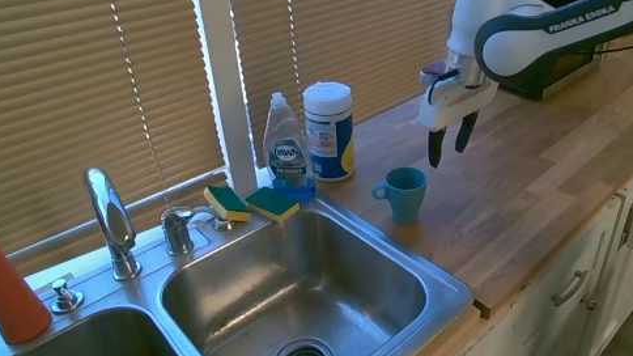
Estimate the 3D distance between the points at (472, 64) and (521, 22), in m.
0.153
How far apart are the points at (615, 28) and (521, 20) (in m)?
0.118
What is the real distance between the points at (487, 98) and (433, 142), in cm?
13.7
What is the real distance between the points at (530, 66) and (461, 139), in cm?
31.5
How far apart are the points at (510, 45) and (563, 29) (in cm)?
6.9
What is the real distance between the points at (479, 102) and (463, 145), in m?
0.100
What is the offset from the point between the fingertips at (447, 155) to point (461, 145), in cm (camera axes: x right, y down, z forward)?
2.9, -1.7, 2.2
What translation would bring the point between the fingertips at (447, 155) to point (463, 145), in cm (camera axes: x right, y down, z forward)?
3.3, -1.7, 1.7
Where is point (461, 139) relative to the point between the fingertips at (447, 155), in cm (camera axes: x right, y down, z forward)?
2.8, -3.0, 1.6
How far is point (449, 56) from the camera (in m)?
0.875
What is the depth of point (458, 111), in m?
0.913
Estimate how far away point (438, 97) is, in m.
0.851
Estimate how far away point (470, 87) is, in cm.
89.1
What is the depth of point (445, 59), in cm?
88.9
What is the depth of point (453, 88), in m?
0.863
